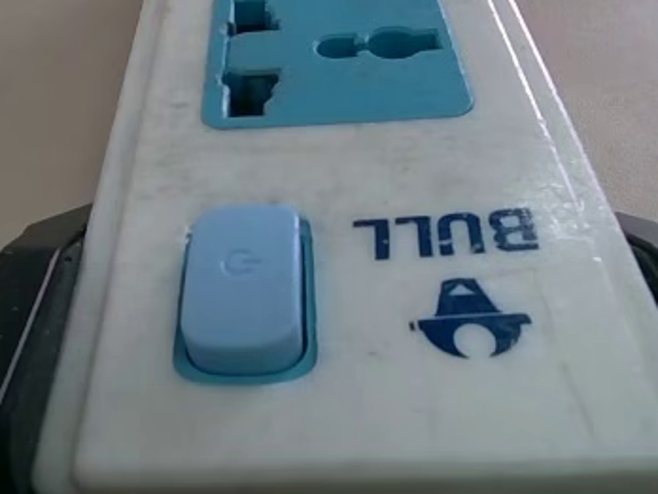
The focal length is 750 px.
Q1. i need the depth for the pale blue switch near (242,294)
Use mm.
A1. about 66 millimeters

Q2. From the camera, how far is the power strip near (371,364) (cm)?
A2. about 6 centimeters

